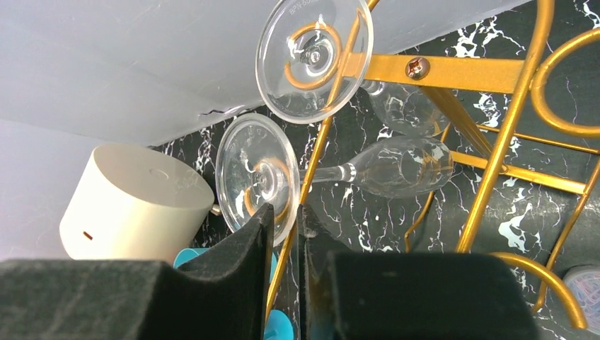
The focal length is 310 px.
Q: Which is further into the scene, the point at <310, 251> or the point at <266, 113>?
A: the point at <266, 113>
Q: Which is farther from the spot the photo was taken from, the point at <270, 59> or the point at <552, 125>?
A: the point at <270, 59>
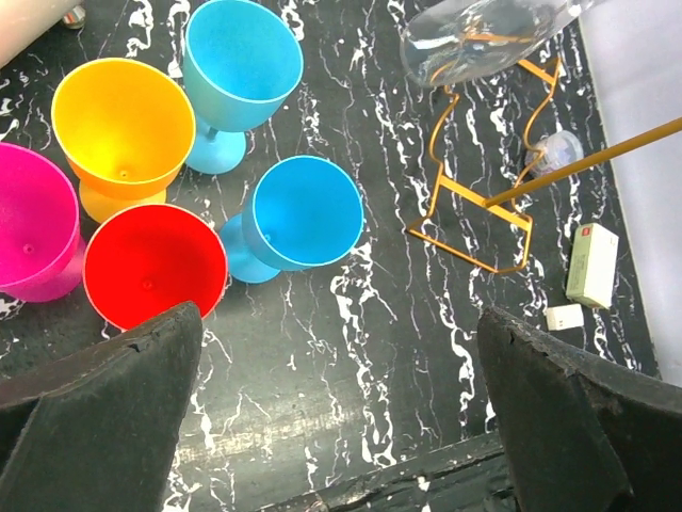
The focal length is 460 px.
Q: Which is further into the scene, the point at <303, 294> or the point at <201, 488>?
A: the point at <303, 294>
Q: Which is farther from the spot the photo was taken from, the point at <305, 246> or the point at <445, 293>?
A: the point at <445, 293>
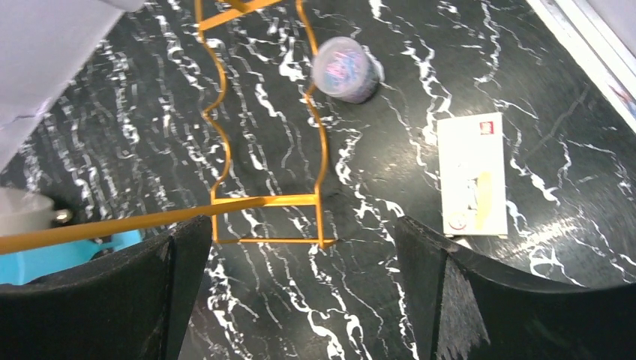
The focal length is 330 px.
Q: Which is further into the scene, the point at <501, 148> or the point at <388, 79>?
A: the point at <388, 79>
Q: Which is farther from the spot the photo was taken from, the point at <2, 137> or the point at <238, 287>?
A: the point at <2, 137>
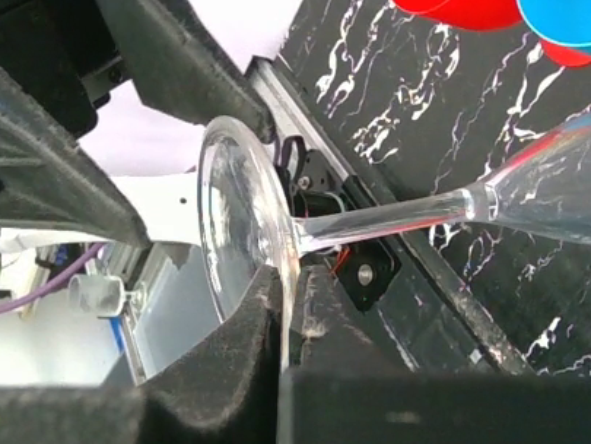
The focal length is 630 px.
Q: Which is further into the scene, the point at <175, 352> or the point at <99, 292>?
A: the point at <99, 292>
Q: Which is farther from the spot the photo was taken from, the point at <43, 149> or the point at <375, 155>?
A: the point at <375, 155>
